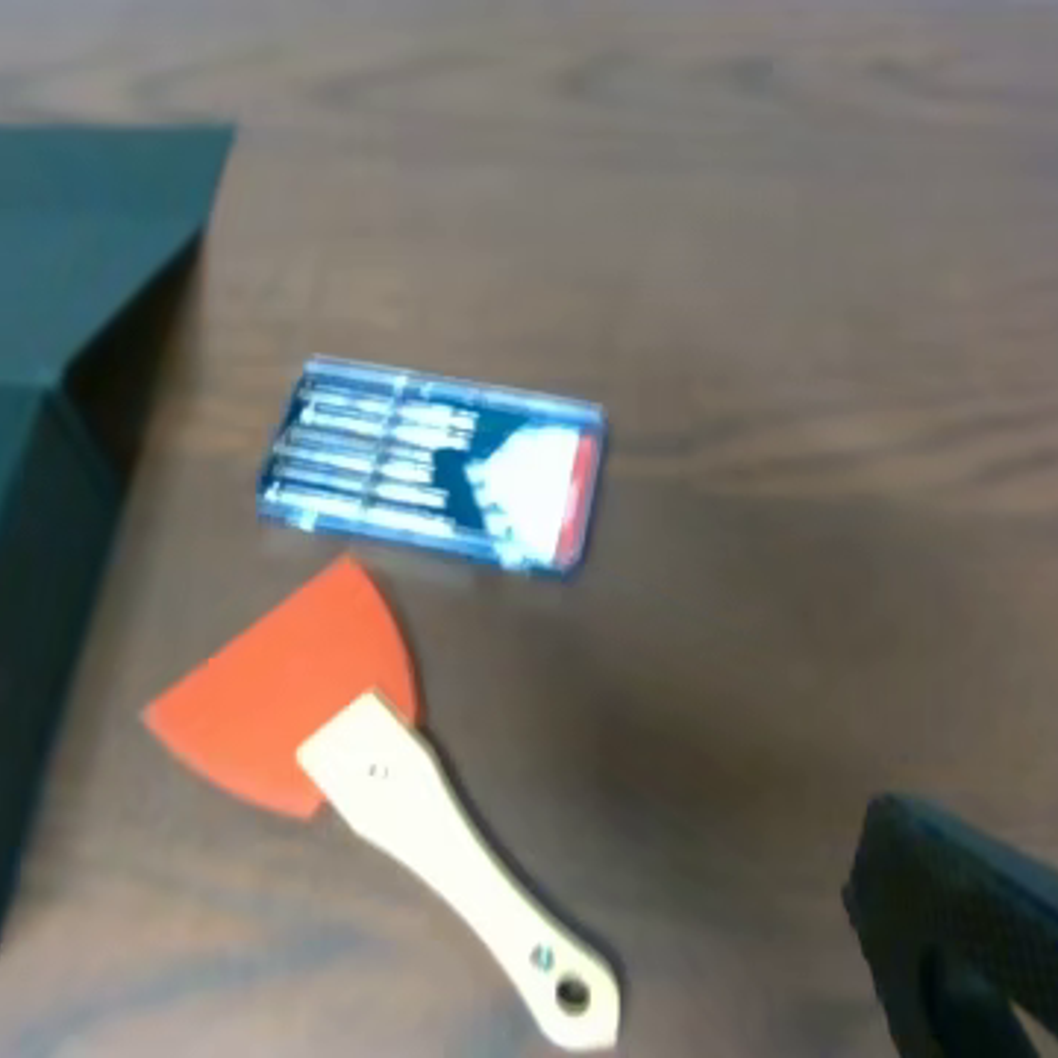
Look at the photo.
Moving sideways, through which edge could the orange scraper leave the frame after the shorter trip: right or left? -> left
Is the orange scraper closer to the left or right edge of the photo? -> left
